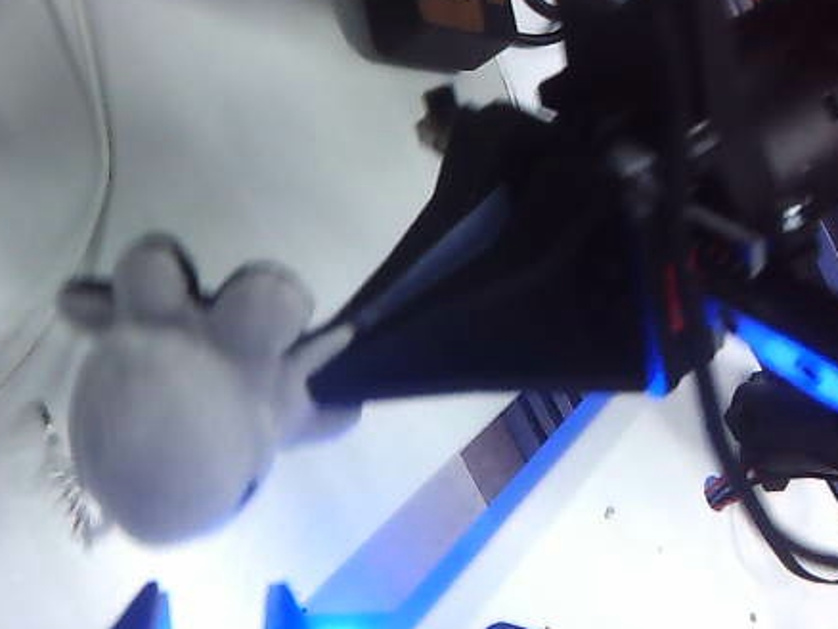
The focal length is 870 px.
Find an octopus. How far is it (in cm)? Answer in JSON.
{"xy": [175, 412], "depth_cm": 19.3}
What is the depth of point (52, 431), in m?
0.30
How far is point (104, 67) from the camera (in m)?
0.35
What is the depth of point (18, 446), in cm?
29.6
